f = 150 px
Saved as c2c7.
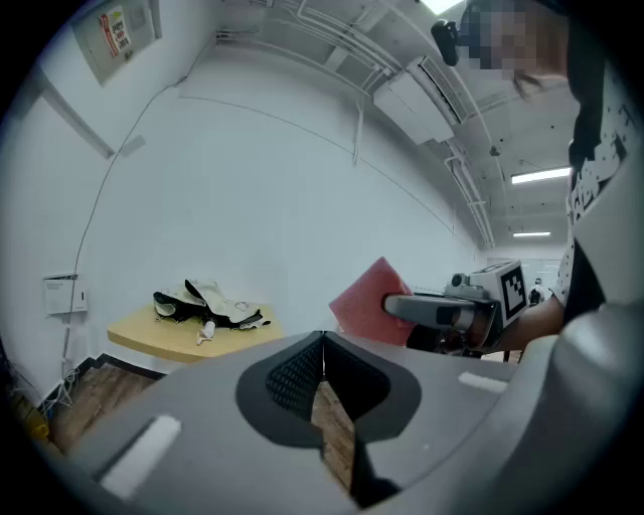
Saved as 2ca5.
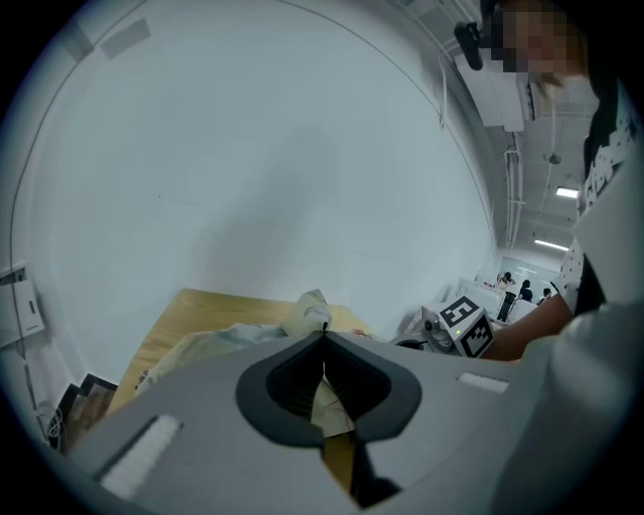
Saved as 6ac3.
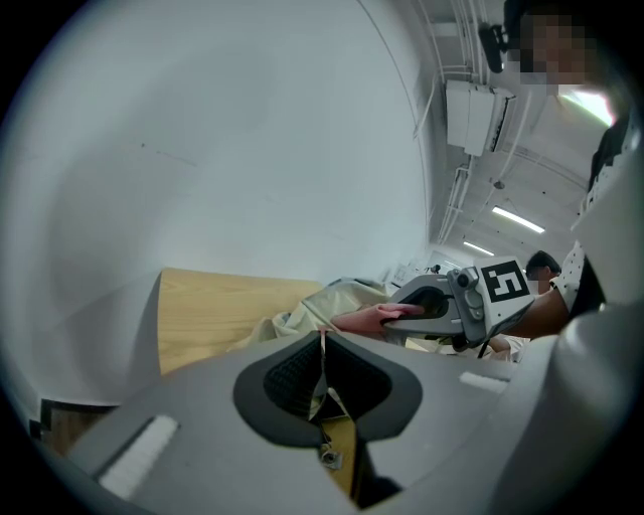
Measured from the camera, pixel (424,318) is 0.5 feet away.
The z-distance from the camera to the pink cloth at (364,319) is 0.6 feet.
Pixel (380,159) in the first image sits 4.7 feet from the camera.
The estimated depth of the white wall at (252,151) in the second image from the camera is 1.2 feet.
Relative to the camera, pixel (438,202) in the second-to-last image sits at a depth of 2.7 feet.
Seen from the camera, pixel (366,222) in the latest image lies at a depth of 2.9 feet.
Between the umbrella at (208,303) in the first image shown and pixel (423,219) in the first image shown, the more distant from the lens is pixel (423,219) in the first image shown.
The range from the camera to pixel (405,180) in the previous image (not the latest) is 2.1 feet.
